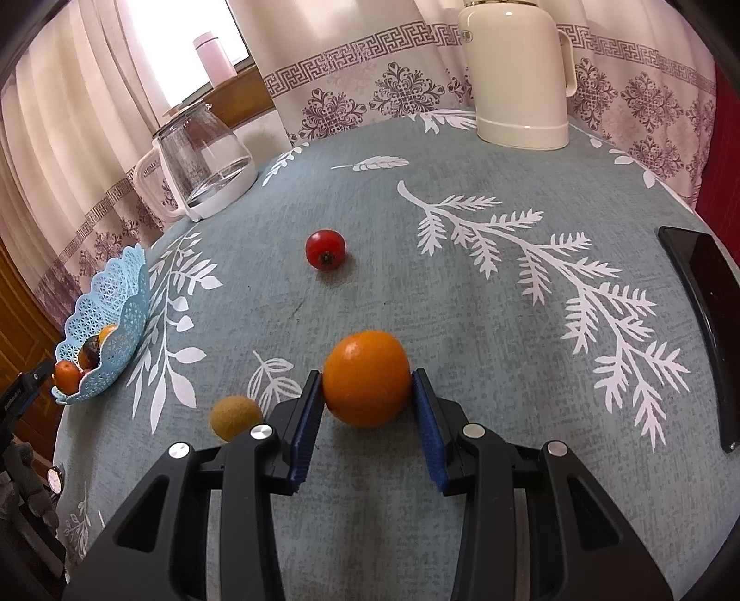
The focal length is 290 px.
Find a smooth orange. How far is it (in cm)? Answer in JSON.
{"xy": [366, 378], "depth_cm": 10.1}
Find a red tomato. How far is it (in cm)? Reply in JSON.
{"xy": [324, 245], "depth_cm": 19.0}
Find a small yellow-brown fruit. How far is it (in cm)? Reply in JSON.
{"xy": [235, 414], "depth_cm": 12.3}
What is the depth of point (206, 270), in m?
0.270
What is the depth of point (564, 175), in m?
0.198
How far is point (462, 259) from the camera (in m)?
0.167
